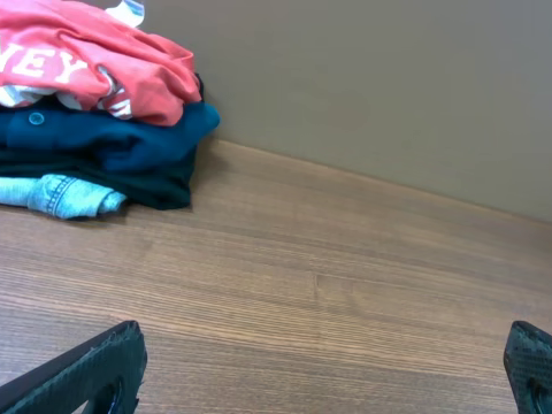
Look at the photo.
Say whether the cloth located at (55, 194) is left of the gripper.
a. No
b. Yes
b

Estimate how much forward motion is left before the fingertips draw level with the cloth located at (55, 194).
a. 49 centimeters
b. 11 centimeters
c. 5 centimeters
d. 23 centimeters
d

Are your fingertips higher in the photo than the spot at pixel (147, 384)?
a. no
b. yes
b

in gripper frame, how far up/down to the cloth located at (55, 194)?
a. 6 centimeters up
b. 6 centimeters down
b

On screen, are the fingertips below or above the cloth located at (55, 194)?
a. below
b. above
a

